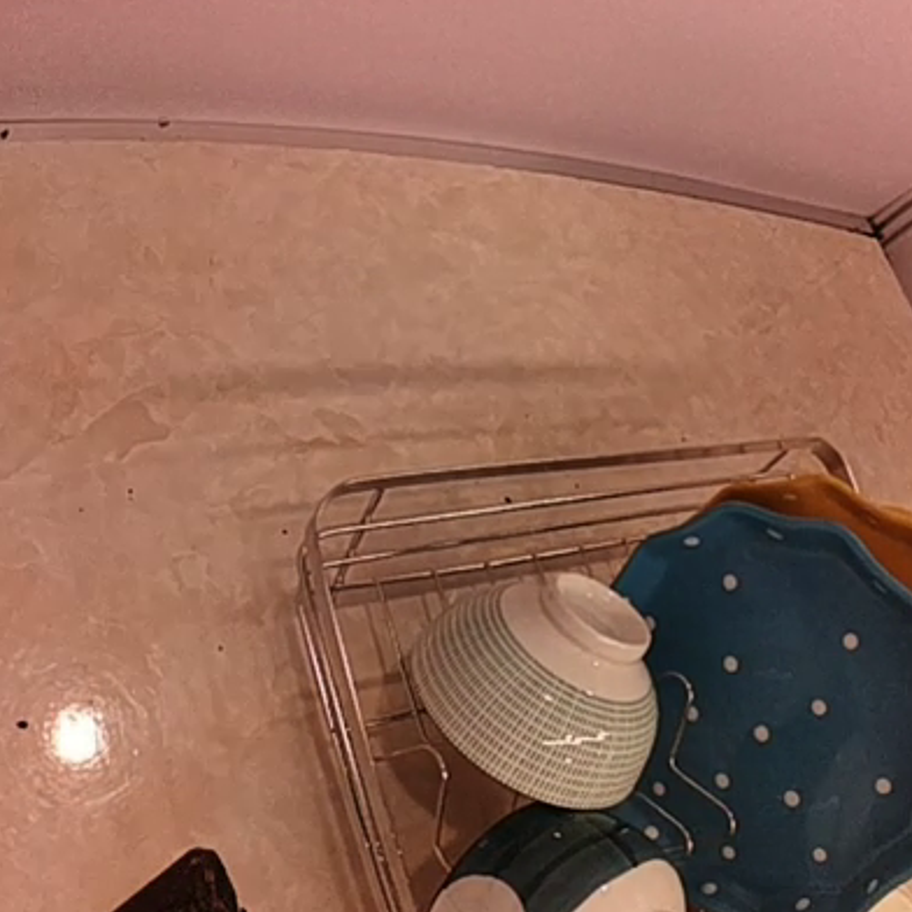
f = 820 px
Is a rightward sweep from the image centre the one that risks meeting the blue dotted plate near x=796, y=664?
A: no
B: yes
B
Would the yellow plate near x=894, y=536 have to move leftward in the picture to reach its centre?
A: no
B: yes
B
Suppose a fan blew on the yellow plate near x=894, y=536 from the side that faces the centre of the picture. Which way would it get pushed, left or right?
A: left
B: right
B
